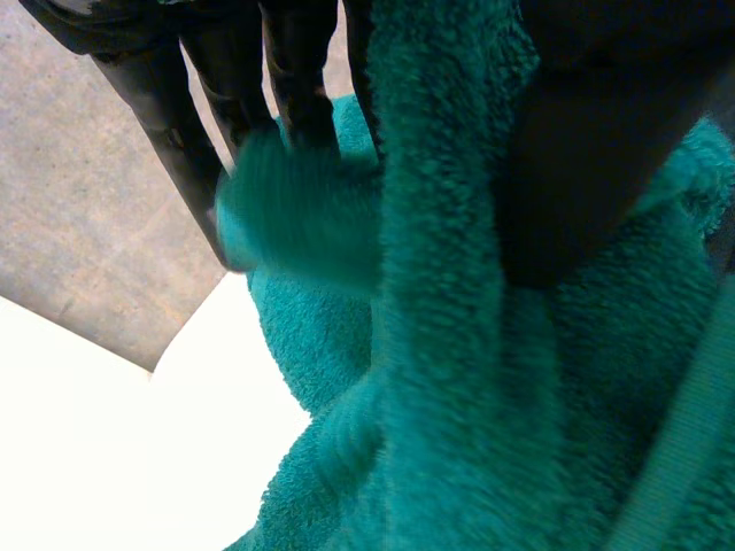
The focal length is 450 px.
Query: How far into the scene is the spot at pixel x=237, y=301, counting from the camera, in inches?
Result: 20.6 inches
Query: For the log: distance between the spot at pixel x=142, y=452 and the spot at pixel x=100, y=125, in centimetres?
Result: 38.2 centimetres
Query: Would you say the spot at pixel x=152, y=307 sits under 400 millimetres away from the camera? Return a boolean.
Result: False
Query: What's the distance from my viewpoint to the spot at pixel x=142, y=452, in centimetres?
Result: 44.8 centimetres
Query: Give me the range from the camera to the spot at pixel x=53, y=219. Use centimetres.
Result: 55.4 centimetres
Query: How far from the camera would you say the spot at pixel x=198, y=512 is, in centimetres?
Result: 30.3 centimetres
